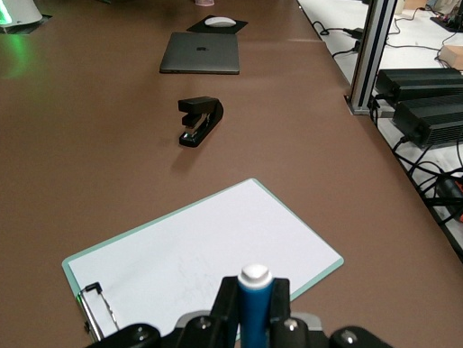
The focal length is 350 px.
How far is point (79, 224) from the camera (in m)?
0.500
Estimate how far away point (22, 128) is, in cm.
67.0
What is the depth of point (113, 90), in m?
0.823
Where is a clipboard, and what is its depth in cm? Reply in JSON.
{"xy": [157, 273], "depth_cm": 44.5}
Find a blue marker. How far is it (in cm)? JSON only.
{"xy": [255, 279], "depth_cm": 14.7}
